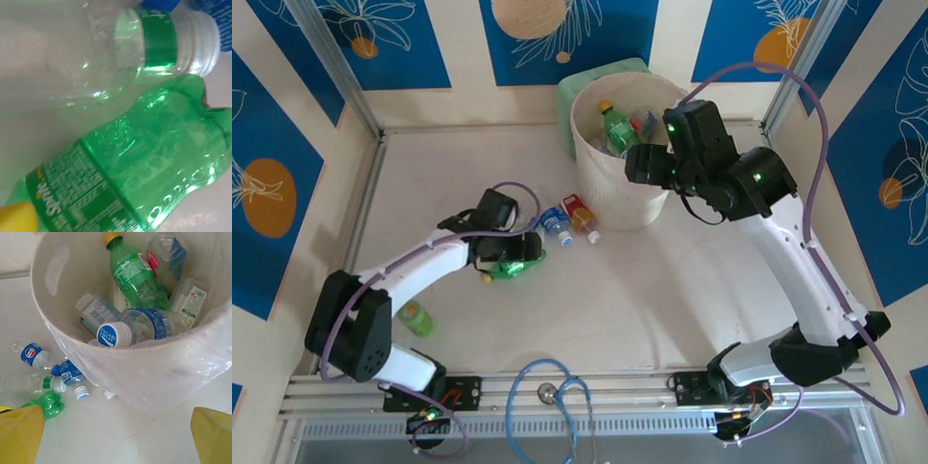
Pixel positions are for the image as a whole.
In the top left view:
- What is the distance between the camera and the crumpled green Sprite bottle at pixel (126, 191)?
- 10.8 centimeters
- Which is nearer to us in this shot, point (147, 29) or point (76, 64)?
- point (147, 29)
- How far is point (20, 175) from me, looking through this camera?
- 15.3 centimeters
